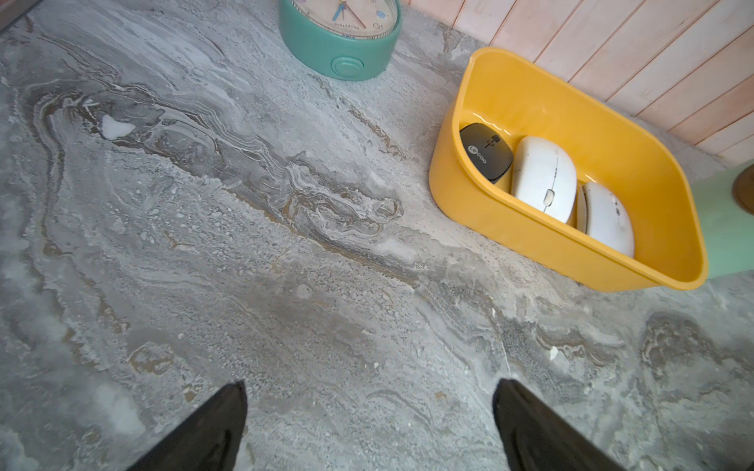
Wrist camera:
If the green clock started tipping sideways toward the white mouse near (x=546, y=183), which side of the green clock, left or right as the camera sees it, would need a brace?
right
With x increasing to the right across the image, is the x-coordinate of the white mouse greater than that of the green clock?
yes
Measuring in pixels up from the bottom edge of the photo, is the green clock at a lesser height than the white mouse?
no
